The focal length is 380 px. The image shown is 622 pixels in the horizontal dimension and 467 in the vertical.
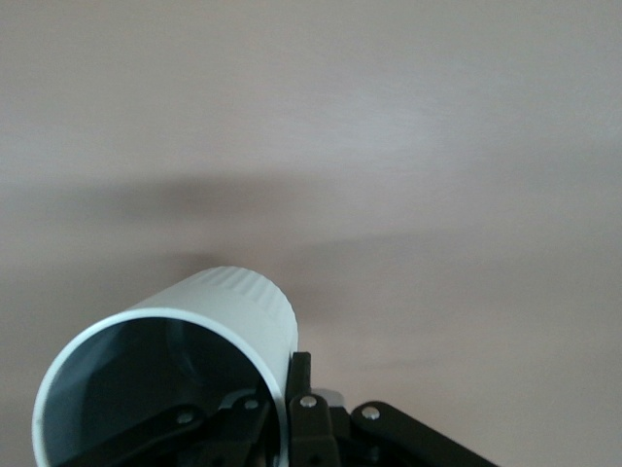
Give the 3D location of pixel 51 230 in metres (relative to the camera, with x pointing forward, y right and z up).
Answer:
(0.262, -0.185, 0.003)

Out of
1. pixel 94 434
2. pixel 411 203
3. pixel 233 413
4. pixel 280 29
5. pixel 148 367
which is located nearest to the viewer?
pixel 233 413

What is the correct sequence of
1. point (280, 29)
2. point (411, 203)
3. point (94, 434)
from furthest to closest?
point (411, 203)
point (280, 29)
point (94, 434)

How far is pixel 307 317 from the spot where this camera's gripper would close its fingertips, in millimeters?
121

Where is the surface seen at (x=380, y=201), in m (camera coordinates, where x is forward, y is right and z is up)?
(0.270, 0.048, 0.024)

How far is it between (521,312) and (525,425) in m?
0.102

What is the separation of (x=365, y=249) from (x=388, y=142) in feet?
0.255

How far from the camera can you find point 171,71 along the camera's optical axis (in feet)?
0.809

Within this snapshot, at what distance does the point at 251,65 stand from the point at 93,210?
0.148m

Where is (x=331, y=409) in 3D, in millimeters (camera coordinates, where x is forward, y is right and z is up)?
(121, 6, -56)

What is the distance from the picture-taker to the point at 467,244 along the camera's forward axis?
280 millimetres

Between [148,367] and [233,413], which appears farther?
[148,367]

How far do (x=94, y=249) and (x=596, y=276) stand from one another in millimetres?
377

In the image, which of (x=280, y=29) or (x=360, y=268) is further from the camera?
(x=360, y=268)

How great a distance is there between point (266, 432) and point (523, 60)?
27.9 cm

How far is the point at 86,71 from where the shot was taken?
244 millimetres

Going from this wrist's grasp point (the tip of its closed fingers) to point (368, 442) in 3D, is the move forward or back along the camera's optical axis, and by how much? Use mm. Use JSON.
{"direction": "back", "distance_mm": 61}

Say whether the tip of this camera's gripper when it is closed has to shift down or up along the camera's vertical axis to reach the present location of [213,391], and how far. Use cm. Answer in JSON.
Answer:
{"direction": "down", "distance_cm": 2.8}

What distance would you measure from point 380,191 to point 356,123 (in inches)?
1.98

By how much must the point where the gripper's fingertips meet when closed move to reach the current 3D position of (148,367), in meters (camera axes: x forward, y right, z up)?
(0.022, -0.071, -0.006)

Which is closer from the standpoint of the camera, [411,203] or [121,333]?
[121,333]

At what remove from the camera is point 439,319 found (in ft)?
0.952

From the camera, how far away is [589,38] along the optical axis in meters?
0.255

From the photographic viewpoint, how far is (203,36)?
24.3cm

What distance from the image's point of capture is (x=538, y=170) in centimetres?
27.1

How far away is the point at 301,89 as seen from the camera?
0.253 meters

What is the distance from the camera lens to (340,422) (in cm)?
11.3
